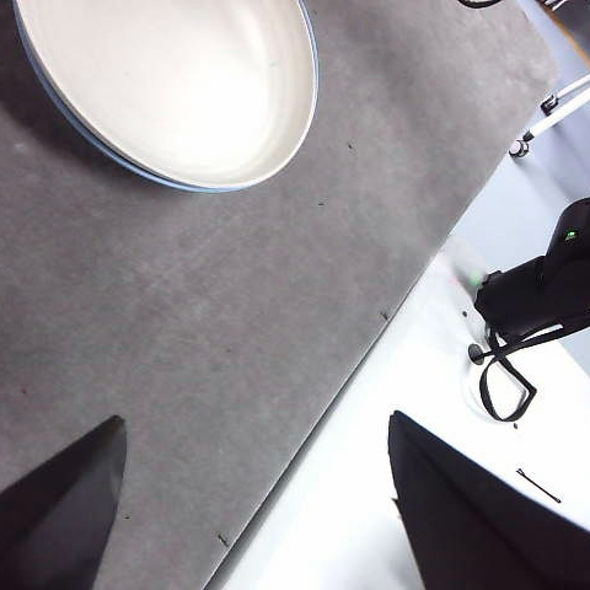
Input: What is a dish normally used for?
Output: A dish is normally used for holding or serving food.
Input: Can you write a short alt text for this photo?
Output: A round white dish with a blue outer edge sits on a grey surface, with two dark gripper fingers in the foreground.
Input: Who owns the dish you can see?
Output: I can't tell who owns it from a photo.
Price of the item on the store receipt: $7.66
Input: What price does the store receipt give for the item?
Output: The receipt gives a price of $7.66.
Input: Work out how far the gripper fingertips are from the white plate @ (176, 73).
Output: Approx. 13.4 inches.
